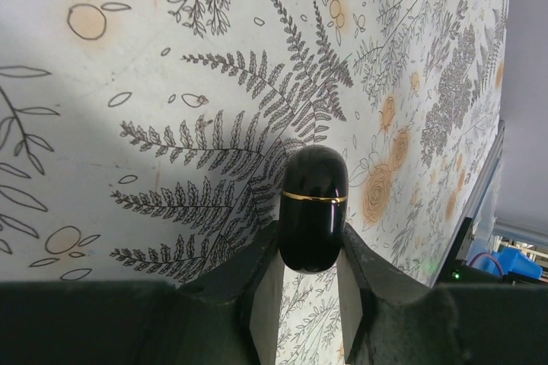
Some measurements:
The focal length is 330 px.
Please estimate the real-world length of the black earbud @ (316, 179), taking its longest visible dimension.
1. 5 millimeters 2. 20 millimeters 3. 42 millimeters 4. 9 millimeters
3.
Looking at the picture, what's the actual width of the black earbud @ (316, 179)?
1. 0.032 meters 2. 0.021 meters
2.
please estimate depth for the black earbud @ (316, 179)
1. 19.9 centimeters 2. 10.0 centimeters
2.
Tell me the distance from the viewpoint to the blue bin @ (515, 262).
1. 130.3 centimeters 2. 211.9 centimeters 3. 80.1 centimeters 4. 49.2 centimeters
3.
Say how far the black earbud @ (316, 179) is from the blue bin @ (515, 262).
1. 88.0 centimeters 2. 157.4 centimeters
1.
